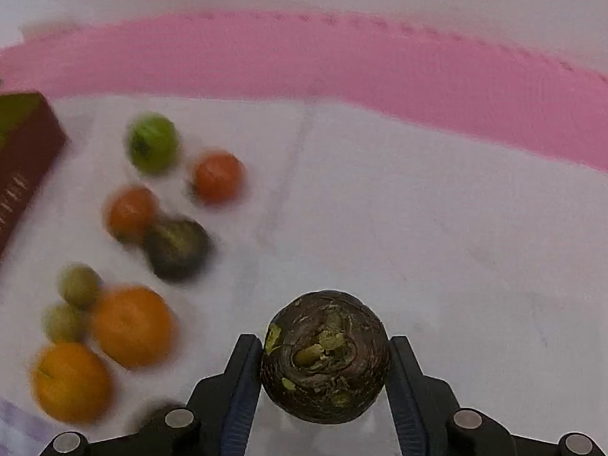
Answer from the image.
**Question:** Please work out how wide the dark round fruit is. (in centimeters)
**Answer:** 3.6cm.

**Question:** How far away from the viewer does the dark round fruit sit? (in centimeters)
**Answer:** 10.0cm.

